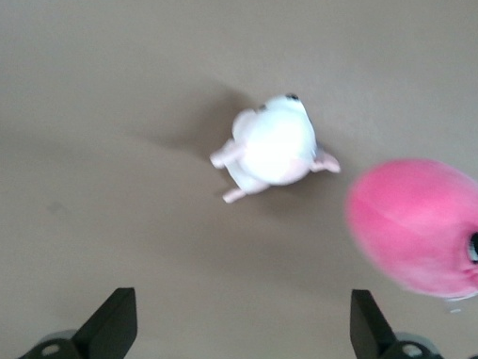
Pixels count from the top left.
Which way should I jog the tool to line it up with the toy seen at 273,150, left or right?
Right

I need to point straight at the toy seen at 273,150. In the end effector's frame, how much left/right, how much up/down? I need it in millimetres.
Right: 18 millimetres, then up: 65 millimetres

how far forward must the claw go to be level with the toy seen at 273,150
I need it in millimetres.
About 266 millimetres

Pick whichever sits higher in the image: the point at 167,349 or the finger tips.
The finger tips

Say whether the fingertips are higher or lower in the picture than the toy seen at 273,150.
Lower

